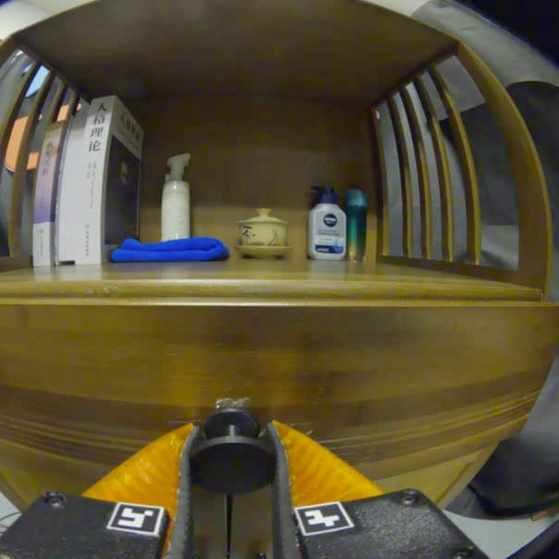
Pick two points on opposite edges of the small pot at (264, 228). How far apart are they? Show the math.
Actual size ≈ 6.8 cm
Edges: (238, 226), (287, 227)
Size in pixels = √((287 - 238)² + (227 - 226)²) = 49 px
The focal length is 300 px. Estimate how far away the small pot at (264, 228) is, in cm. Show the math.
Depth = focal length × actual size / size in pixels = 300 × 6.8 / 49 = 41.6 cm
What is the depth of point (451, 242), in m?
0.28
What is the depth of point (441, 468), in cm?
15.6
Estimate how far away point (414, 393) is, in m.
0.14
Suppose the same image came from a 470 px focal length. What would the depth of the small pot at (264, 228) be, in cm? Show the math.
Depth = focal length × actual size / size in pixels = 470 × 6.8 / 49 = 65.2 cm
